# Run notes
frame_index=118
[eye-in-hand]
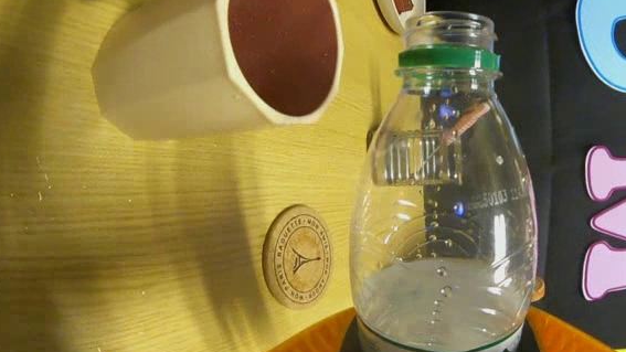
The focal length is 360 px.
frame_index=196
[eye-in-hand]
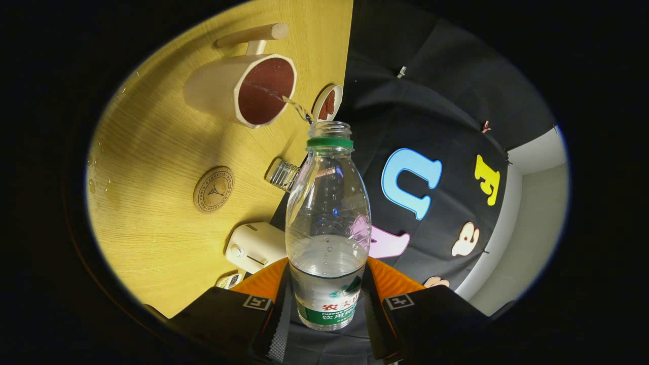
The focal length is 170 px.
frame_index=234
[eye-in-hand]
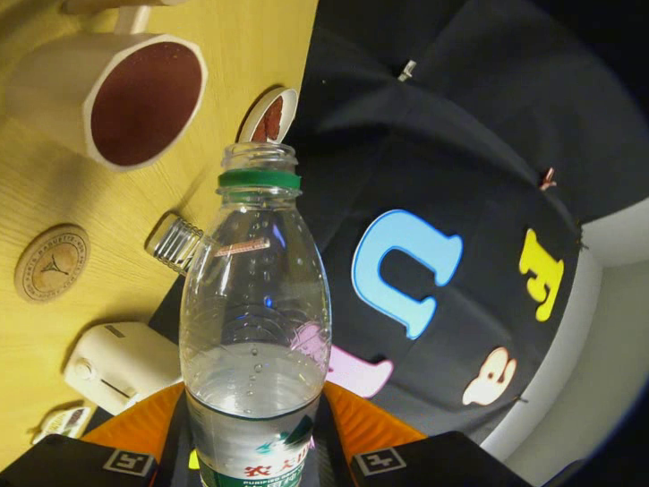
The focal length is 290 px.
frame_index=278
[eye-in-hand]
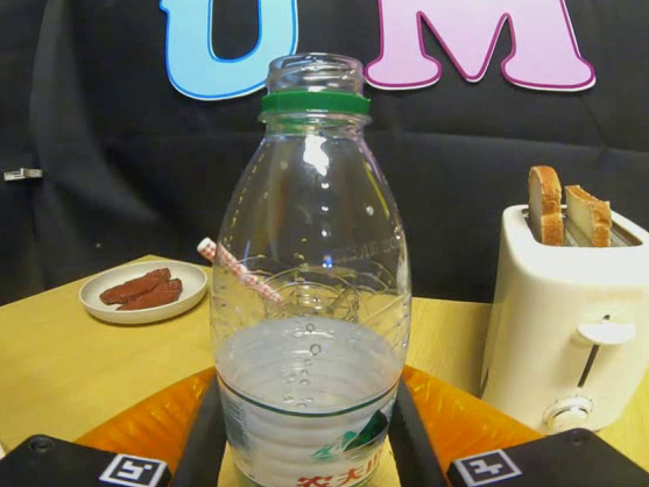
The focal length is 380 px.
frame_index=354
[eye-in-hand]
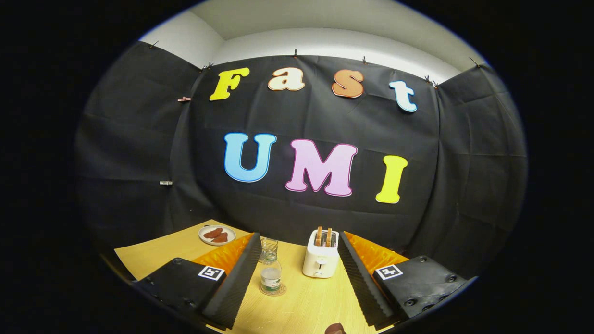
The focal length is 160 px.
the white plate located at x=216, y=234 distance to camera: 67.5 centimetres
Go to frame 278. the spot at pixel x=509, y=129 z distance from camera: 45.3 centimetres
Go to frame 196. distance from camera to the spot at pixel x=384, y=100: 74.3 centimetres
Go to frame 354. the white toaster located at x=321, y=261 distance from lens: 41.2 centimetres
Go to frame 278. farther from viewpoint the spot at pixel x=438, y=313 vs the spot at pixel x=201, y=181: the spot at pixel x=201, y=181
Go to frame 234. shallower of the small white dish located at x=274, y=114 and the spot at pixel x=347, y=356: the small white dish located at x=274, y=114
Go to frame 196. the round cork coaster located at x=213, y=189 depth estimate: 21.6 centimetres
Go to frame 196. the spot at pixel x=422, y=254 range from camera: 66.7 centimetres
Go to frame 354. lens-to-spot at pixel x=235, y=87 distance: 90.8 centimetres
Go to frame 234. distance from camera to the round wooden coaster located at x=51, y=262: 17.4 centimetres
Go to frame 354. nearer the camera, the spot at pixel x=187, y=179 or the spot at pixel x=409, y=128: the spot at pixel x=409, y=128
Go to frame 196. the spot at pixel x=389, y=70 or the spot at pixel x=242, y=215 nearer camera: the spot at pixel x=242, y=215
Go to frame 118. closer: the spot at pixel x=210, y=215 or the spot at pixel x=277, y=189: the spot at pixel x=210, y=215
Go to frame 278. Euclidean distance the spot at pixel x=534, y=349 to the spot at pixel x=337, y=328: 15.0 centimetres
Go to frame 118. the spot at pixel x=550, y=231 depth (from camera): 55.4 centimetres
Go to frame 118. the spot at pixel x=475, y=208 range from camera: 8.6 centimetres
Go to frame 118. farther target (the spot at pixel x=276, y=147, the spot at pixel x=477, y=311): the spot at pixel x=276, y=147
